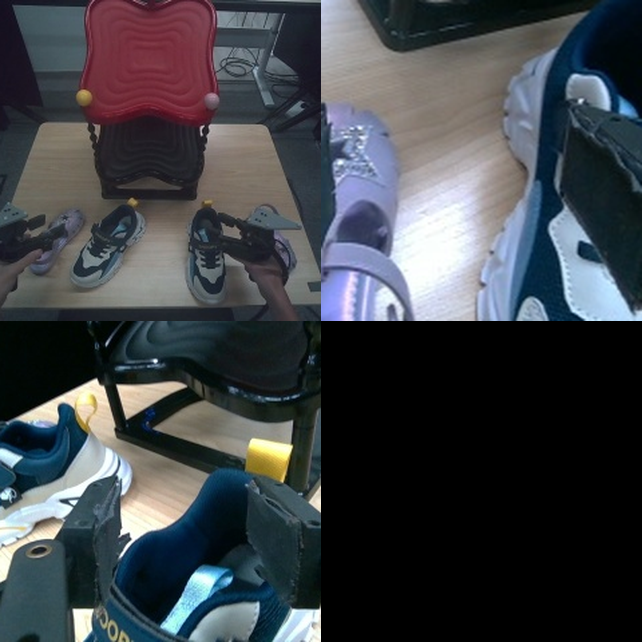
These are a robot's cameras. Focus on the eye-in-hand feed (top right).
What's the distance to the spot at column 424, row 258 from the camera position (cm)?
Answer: 22.1 cm
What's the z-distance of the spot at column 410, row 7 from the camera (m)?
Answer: 0.272 m
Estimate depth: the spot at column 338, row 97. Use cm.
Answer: 25.8 cm
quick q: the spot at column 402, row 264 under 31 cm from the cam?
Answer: Yes
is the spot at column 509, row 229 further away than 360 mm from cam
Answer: No
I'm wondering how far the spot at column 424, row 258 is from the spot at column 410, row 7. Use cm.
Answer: 15.4 cm
